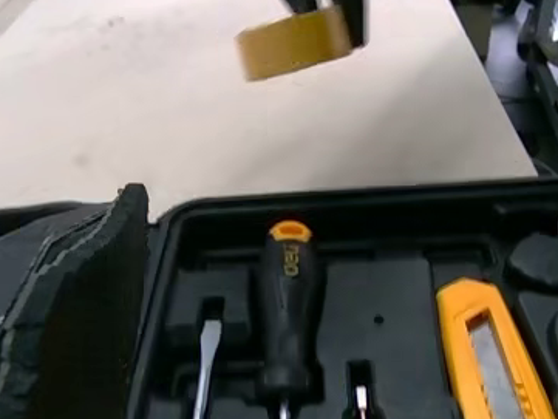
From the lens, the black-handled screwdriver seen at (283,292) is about 0.216 m away.
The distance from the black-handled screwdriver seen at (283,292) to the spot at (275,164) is 0.125 m.
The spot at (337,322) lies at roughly 0.209 m from the camera.
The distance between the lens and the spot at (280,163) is 0.330 m.
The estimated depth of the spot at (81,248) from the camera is 0.072 m.
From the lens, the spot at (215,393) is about 0.195 m away.
